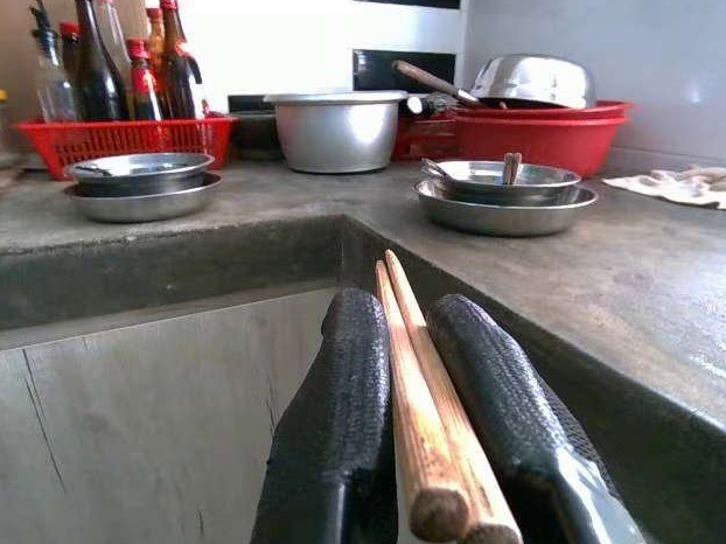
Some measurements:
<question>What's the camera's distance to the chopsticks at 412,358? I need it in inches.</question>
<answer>3.1</answer>
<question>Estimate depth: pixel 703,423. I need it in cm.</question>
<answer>20.9</answer>
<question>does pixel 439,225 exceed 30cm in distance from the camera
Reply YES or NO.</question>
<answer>YES.</answer>
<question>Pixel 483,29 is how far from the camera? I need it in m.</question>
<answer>1.056</answer>
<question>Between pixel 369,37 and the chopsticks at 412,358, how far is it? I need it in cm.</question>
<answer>108.9</answer>
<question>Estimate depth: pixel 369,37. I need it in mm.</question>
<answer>1032</answer>
